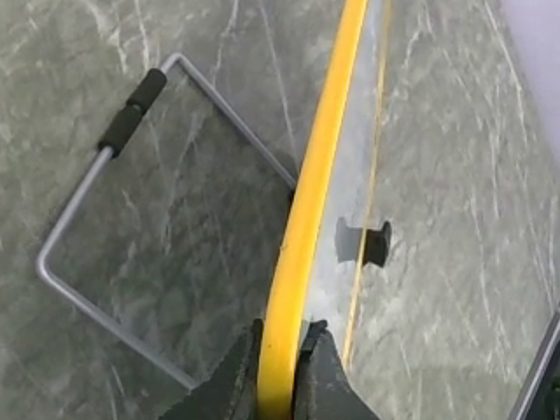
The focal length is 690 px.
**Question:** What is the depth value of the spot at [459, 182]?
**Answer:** Close to 58.0 centimeters.

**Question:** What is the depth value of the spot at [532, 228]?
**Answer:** Close to 68.3 centimeters.

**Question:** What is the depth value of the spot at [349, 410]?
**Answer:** Close to 9.4 centimeters.

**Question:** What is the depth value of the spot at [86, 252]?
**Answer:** Close to 30.4 centimeters.

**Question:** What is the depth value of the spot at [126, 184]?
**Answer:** Close to 32.7 centimeters.

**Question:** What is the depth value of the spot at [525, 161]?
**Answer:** Close to 70.1 centimeters.

